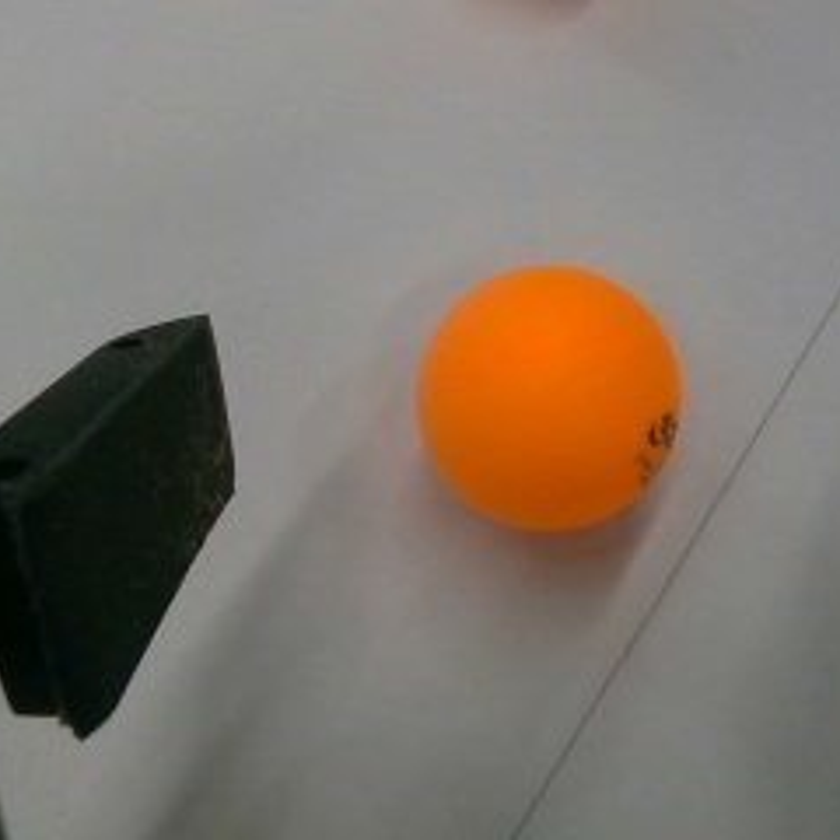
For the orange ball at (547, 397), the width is 36 mm.
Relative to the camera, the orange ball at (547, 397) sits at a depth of 98 mm.
